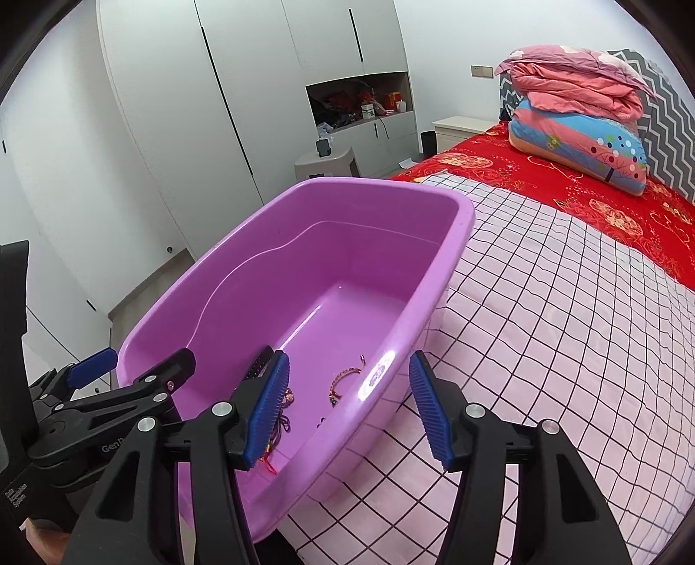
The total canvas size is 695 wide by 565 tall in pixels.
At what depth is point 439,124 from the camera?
1426 millimetres

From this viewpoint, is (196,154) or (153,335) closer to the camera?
(153,335)

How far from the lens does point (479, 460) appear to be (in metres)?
0.06

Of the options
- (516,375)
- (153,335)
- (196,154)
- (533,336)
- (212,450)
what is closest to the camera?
(212,450)

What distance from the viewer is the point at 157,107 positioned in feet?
2.55

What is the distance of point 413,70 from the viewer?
5.059 feet

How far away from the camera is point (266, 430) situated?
0.278 feet

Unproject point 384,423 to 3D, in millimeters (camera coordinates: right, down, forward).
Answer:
(37, 137, 264)

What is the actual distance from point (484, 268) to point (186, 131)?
4.606 feet

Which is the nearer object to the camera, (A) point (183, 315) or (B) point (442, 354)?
(A) point (183, 315)

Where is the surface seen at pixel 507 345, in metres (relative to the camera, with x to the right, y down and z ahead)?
(0.216, 0.068, 0.316)

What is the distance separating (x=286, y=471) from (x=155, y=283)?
6.836ft

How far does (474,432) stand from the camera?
7.1 centimetres

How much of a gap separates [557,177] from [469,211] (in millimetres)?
812

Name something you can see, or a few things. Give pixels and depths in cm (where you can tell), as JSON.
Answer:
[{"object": "checked sheet", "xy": [564, 347], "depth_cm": 28.7}, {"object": "braided bracelet", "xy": [342, 378]}]

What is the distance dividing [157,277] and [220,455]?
2155 mm

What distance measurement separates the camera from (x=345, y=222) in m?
0.36

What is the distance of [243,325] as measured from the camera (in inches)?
13.18
